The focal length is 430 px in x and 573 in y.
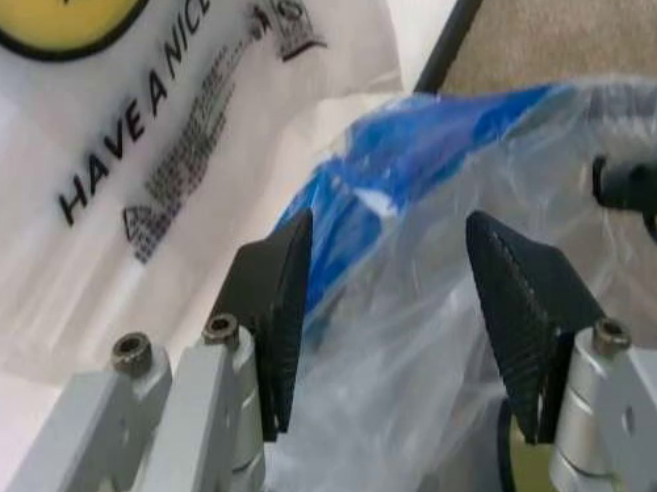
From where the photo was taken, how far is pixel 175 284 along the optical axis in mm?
325

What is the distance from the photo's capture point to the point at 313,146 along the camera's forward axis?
0.435 meters

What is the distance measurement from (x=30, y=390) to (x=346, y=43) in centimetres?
27.1

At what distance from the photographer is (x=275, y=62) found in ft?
1.079

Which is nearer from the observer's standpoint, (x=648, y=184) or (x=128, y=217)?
(x=648, y=184)

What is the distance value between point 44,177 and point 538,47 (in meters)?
0.563

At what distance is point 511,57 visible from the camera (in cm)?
56.5

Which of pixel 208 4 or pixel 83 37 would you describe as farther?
pixel 208 4

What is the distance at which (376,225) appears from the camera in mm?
148

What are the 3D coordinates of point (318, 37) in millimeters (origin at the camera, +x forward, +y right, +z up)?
(320, -6, 117)

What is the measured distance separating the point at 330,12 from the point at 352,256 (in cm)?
19.9

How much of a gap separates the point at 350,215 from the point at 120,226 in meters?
0.180

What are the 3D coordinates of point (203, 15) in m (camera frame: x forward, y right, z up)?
(0.277, -0.079, 0.111)

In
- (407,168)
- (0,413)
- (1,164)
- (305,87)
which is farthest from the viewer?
(305,87)

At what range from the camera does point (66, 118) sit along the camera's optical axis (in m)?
0.224

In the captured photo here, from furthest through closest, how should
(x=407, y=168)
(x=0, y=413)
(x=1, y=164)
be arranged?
(x=0, y=413), (x=1, y=164), (x=407, y=168)

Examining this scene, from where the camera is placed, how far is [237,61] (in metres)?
0.311

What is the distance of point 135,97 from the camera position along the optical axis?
0.250 meters

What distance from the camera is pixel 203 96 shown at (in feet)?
0.954

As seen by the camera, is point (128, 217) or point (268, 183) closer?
point (128, 217)

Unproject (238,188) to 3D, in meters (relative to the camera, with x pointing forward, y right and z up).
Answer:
(0.351, -0.072, 0.035)

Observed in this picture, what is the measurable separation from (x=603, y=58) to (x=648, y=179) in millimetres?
450

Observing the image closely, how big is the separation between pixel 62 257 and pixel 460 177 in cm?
22.3
